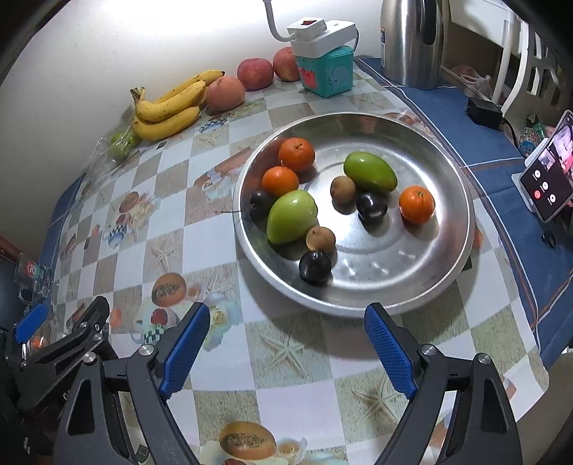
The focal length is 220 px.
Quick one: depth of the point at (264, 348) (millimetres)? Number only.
174
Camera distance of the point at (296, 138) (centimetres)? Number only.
22.0
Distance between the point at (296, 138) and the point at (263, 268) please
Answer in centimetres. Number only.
14.7
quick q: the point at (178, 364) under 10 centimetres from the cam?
yes
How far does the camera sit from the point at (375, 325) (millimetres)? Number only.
97
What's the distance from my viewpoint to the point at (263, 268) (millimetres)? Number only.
168
